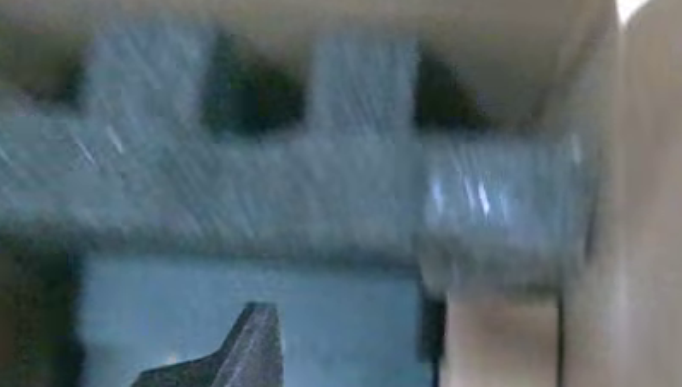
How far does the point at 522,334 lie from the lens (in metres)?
0.32

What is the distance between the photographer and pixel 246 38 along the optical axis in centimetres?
30.3

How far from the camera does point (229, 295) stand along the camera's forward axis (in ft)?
1.15

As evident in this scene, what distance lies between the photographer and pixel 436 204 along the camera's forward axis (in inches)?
10.50

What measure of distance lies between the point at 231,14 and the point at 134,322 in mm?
151

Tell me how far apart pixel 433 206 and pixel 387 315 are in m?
0.09

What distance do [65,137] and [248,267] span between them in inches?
3.95

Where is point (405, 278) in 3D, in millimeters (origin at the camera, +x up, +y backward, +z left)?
(-39, -342, -30)

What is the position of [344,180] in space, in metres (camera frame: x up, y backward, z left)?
(0.004, -0.279, -0.002)

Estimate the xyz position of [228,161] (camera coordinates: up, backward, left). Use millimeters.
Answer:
(10, -284, 39)

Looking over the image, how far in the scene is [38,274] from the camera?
0.37 meters

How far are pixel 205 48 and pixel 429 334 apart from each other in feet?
0.51

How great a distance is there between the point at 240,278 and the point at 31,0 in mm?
134

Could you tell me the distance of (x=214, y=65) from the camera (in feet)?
0.97

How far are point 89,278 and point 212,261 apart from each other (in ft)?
0.19

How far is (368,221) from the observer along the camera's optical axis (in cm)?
27.6

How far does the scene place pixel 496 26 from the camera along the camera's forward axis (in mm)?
272

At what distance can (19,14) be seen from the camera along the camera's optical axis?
0.31 meters
